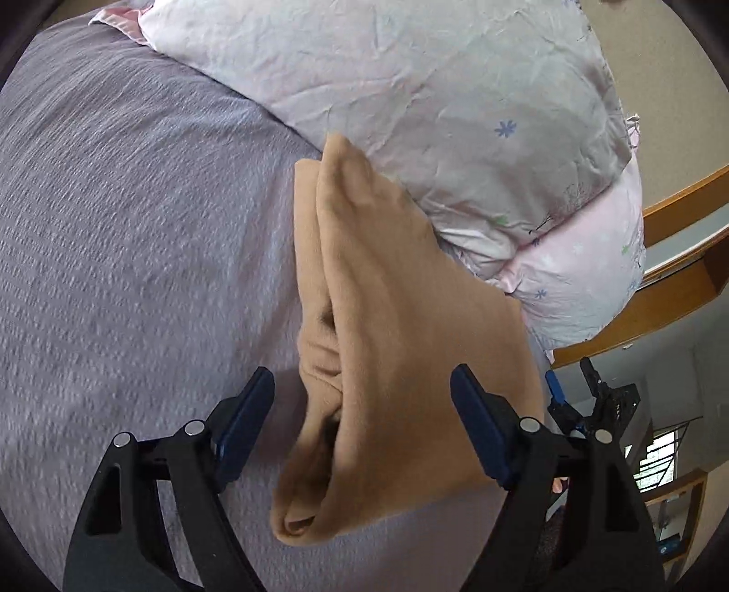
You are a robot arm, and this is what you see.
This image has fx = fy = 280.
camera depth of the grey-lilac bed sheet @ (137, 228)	0.092 m
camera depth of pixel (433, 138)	0.183 m
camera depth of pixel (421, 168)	0.208 m
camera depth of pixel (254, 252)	0.137 m
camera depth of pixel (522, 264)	0.395 m
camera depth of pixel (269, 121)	0.166 m
